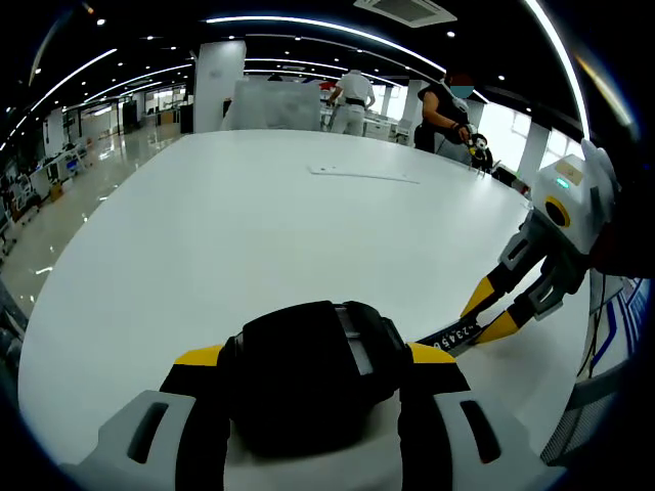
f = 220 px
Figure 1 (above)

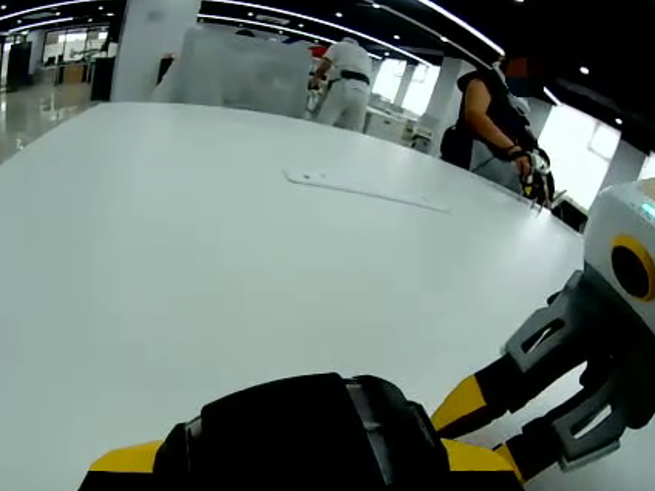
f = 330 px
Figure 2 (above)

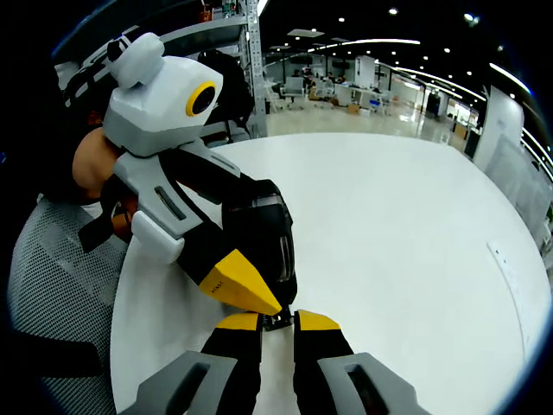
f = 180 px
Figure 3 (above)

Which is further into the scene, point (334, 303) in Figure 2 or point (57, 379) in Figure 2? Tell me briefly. Point (334, 303) in Figure 2 lies farther out.
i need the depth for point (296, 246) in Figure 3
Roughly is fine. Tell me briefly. 19 centimetres, roughly.
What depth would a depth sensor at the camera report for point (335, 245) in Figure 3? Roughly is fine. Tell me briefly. Roughly 19 centimetres.
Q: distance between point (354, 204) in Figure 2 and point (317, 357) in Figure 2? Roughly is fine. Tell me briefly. roughly 29 centimetres
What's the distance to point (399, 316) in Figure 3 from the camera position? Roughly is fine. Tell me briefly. That's 13 centimetres.
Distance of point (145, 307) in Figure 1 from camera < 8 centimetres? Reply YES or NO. NO
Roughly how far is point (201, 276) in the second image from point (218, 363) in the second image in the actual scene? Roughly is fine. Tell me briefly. roughly 8 centimetres
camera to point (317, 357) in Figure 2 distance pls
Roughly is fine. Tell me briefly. I'd say 20 centimetres.
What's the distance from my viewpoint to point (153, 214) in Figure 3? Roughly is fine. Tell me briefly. I'd estimate 8 centimetres.
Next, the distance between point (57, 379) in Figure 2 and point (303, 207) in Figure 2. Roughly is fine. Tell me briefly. I get 32 centimetres.
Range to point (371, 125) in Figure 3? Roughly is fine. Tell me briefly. Point (371, 125) in Figure 3 sits about 277 centimetres away.
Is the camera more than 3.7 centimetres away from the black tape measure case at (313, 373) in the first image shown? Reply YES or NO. YES
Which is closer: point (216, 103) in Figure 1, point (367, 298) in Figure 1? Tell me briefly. Point (367, 298) in Figure 1 is nearer.
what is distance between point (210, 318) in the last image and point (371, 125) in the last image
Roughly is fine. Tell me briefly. Best guess: 365 centimetres.
